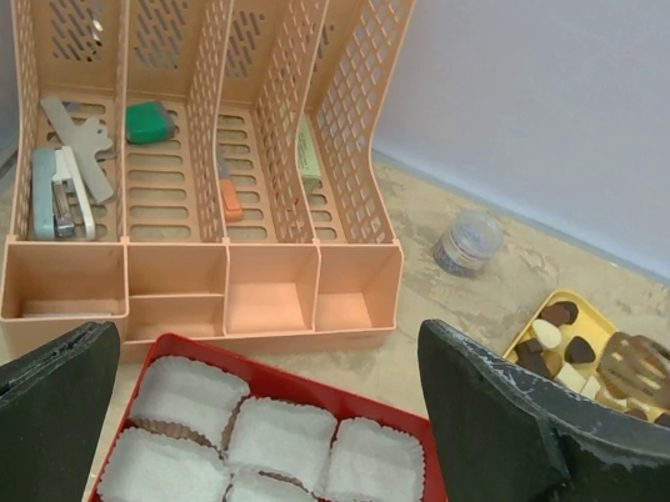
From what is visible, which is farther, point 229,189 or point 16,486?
point 229,189

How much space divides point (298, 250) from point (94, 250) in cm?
16.5

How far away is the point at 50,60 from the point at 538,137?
55.7cm

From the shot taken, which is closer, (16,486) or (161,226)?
(16,486)

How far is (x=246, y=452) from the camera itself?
416 millimetres

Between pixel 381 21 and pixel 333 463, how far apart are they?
40.4 cm

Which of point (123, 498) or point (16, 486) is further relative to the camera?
point (123, 498)

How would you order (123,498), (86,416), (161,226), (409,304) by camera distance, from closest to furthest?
(86,416), (123,498), (161,226), (409,304)

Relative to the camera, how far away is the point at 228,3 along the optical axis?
1.405 feet

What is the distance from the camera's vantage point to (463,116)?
66.2 centimetres

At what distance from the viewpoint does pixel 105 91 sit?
22.61 inches

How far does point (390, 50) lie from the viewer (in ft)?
1.656

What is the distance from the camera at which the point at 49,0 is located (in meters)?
0.471

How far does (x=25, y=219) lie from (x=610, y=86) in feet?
1.987

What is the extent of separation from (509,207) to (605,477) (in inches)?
28.06

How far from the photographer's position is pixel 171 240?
20.26 inches

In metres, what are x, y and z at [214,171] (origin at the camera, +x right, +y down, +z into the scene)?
(-0.110, -0.072, 0.479)

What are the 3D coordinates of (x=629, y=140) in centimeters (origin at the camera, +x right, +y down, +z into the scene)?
(34.0, -12.9, 64.4)

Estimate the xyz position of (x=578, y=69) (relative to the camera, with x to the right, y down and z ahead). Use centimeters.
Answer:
(26.0, -19.6, 59.2)

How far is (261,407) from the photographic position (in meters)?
0.436

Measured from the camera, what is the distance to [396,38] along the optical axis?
491mm

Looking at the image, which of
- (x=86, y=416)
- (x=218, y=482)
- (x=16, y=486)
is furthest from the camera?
(x=218, y=482)

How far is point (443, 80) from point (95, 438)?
59.1cm
